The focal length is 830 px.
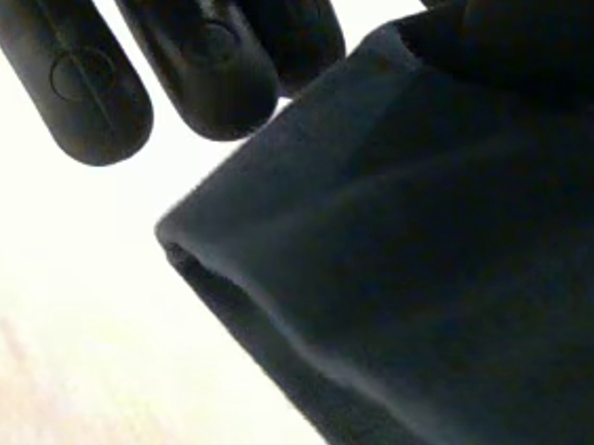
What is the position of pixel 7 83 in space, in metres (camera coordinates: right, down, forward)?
(-0.275, -0.133, 0.783)

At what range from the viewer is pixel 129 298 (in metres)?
0.695

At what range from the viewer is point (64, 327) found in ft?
2.247

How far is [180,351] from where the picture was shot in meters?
0.677

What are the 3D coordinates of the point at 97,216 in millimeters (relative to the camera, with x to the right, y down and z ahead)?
(-173, -6, 727)

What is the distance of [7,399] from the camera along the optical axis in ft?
2.168

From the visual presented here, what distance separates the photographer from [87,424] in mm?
653

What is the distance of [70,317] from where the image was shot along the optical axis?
27.10 inches

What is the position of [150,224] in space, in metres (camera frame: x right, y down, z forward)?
(-0.126, 0.001, 0.723)

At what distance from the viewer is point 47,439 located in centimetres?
64.8

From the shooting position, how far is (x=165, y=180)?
0.741 meters

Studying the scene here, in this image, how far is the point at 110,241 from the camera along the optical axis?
0.716 meters
